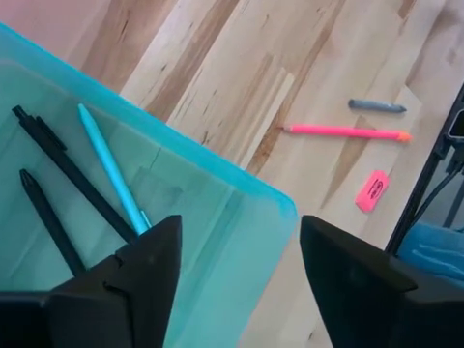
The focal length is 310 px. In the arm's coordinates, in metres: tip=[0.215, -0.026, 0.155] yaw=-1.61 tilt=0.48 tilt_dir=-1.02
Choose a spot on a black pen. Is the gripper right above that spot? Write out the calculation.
Black pen: pixel (35, 126)
Where the gripper would land: (151, 183)
Gap right in the image ~ -0.084 m
Gap up in the image ~ 0.046 m
Image right, in the arm's axes = (cos(yaw), sin(yaw)) = (cos(-1.61), sin(-1.61)) = (-0.039, -0.999)
Image up, in the arm's axes = (-sin(yaw), cos(yaw)) = (0.999, -0.039)
Move = gap right * image right + gap up * image up = -0.084 * (-0.039, -0.999) + 0.046 * (0.999, -0.039) = (0.049, 0.082) m
Goal = tip + move = (0.215, -0.026) + (0.049, 0.082) = (0.264, 0.056) m
Length of the move = sqrt(0.049**2 + 0.082**2) = 0.096 m
Lined up (within 0.02 m)? 0.096 >= 0.02, so no
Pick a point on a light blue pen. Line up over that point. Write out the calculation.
Light blue pen: pixel (135, 214)
Where the gripper would land: (151, 183)
Gap right in the image ~ -0.014 m
Gap up in the image ~ -0.025 m
Image right, in the arm's axes = (cos(yaw), sin(yaw)) = (cos(-1.61), sin(-1.61)) = (-0.039, -0.999)
Image up, in the arm's axes = (-sin(yaw), cos(yaw)) = (0.999, -0.039)
Move = gap right * image right + gap up * image up = -0.014 * (-0.039, -0.999) + (-0.025) * (0.999, -0.039) = (-0.024, 0.015) m
Goal = tip + move = (0.215, -0.026) + (-0.024, 0.015) = (0.191, -0.011) m
Length of the move = sqrt((-0.024)**2 + 0.015**2) = 0.028 m
Already lined up (within 0.02 m)? 0.028 >= 0.02, so no
